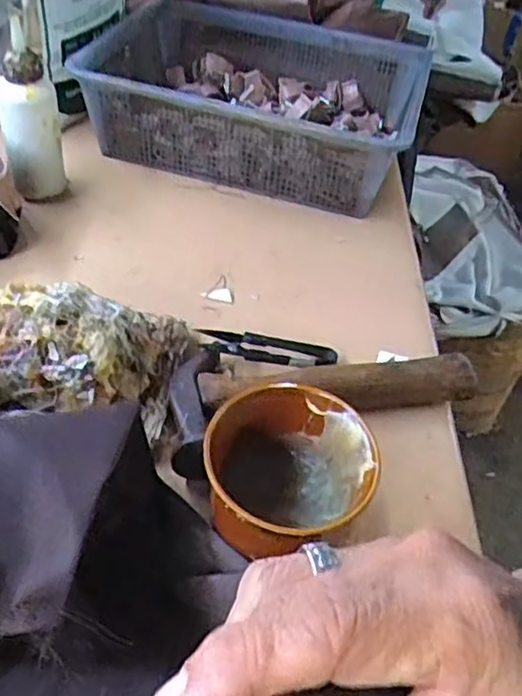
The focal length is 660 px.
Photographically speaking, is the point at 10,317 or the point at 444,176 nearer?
the point at 10,317

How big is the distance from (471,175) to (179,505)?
3.766 feet

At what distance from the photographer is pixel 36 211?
553 mm

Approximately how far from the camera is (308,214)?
0.594 meters

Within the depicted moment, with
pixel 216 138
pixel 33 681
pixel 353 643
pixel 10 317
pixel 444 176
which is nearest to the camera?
pixel 353 643

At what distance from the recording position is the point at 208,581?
331 millimetres

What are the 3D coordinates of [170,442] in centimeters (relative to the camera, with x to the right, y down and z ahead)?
(-5.5, 5.7, 39.7)

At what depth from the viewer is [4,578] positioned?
0.263m

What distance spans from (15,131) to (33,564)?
376 millimetres

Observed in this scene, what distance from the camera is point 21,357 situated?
37.4 cm

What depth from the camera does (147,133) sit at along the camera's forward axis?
0.598 meters

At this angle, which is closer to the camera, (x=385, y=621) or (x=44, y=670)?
(x=385, y=621)

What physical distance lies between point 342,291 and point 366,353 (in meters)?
0.066

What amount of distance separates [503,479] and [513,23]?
141.3cm

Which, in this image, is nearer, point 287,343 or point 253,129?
point 287,343

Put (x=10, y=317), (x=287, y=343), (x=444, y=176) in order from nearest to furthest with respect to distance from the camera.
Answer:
(x=10, y=317) < (x=287, y=343) < (x=444, y=176)

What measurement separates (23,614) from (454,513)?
0.238 m

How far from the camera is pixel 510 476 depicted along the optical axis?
54.28 inches

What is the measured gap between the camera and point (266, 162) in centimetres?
57.9

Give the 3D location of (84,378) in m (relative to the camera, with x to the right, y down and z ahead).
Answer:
(-0.102, 0.018, 0.378)

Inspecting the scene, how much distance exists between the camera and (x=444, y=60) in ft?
5.574

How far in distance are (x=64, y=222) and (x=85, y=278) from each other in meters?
0.069

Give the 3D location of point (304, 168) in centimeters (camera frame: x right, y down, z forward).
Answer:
(3.8, -15.7, 57.0)
